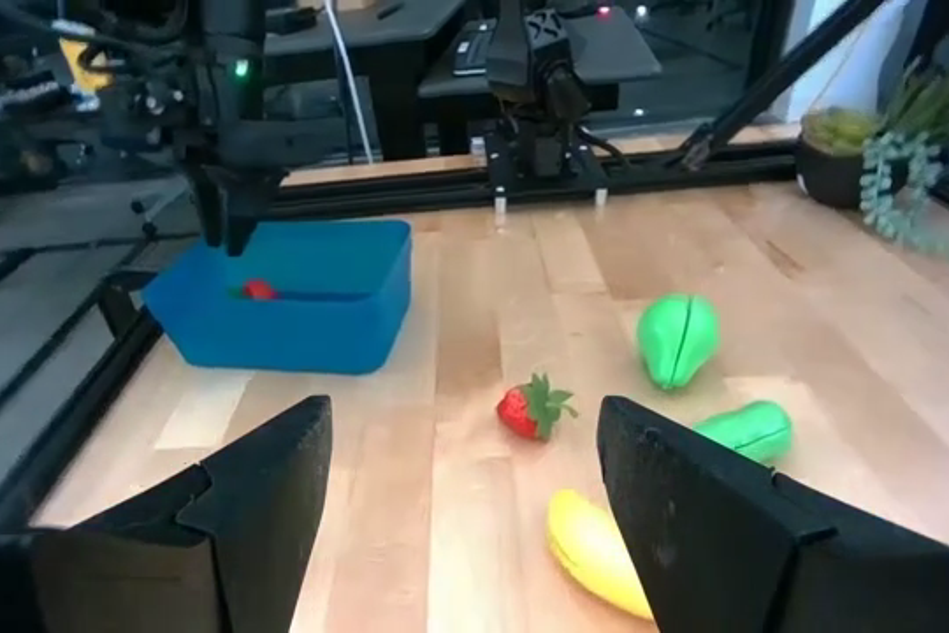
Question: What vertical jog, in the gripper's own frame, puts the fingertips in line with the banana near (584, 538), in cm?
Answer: Move the gripper 13 cm down.

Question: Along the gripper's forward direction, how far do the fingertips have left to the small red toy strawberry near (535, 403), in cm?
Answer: 20 cm along the approach axis.

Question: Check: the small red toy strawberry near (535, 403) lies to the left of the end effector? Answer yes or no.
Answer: No.

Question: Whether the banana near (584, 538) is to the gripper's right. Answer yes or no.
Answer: Yes.

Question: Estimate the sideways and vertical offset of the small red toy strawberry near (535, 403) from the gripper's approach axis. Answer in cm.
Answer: You'd move 6 cm right and 10 cm down.

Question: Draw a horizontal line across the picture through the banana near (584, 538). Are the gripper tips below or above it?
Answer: The gripper tips appear above the banana near (584, 538) in the picture.

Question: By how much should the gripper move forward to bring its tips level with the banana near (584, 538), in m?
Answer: Close to 0.11 m.

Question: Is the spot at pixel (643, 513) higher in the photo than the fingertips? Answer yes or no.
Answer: No.

